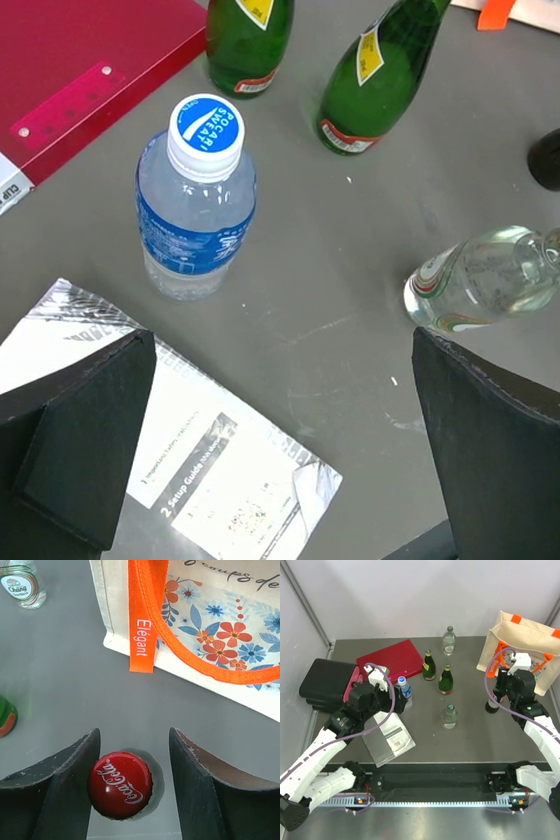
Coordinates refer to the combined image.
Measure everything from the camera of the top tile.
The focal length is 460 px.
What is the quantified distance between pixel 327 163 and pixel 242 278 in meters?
0.137

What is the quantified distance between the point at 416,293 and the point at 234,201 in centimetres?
21.8

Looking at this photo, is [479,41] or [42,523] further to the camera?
[479,41]

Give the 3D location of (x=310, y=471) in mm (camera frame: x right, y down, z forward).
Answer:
(23, 141, 334)

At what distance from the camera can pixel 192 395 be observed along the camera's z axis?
1.097 feet

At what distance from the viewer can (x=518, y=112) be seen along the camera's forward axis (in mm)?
489

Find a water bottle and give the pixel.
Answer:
(196, 197)

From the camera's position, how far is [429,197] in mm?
438

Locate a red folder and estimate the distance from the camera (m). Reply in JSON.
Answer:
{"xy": [4, 82], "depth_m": 0.366}

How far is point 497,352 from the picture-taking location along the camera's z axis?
0.415 metres

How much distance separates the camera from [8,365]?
0.311 m

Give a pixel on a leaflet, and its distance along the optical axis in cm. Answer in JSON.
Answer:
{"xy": [192, 466], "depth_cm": 32.6}

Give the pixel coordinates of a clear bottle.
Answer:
[487,274]

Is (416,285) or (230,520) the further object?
(416,285)

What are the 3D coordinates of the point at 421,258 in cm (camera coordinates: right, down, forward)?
(13.1, -2.0, 42.1)

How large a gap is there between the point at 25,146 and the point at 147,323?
0.555ft

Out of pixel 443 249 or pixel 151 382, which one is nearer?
pixel 151 382

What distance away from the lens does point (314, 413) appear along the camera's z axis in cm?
36.6

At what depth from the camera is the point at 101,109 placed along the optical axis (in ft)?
1.225

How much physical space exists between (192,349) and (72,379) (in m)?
0.260

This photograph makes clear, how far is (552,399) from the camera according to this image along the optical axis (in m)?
0.086
